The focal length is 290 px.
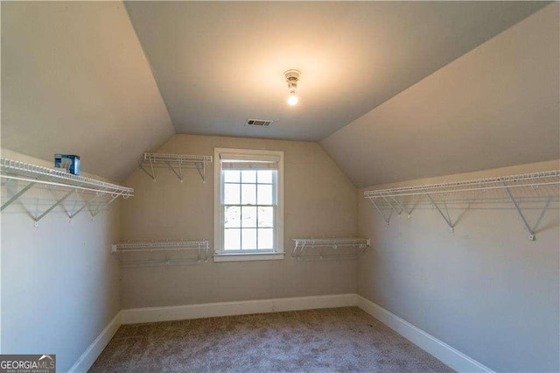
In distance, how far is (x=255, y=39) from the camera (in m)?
1.63

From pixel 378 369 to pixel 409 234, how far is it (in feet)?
4.43

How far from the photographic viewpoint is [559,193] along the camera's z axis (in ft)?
6.04

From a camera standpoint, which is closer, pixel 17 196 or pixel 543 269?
pixel 17 196

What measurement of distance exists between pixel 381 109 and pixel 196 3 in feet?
5.81

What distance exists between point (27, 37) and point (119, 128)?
1.18 metres

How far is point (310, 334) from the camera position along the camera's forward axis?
317cm

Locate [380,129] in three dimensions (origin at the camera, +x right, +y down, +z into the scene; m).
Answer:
(0.96, -0.55, 2.81)

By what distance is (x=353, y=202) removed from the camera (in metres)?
4.20

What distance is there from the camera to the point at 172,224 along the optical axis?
11.8ft

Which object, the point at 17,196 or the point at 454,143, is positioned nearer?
the point at 17,196

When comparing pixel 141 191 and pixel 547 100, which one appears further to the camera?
pixel 141 191

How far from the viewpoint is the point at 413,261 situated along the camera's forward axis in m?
3.09

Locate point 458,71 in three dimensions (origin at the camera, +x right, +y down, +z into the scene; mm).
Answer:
(1102, -712, 1817)

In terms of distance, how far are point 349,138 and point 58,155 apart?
268 cm

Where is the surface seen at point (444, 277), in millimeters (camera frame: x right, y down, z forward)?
(1511, 837, 2689)

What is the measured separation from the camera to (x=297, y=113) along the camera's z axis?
2.88m

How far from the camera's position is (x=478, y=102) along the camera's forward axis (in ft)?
6.23

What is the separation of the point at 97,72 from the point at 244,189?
2.49m

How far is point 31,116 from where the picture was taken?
4.65 feet

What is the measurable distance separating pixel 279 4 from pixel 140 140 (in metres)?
2.05

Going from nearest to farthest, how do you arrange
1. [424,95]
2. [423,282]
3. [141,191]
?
[424,95]
[423,282]
[141,191]

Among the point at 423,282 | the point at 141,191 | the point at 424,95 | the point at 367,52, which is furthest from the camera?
the point at 141,191
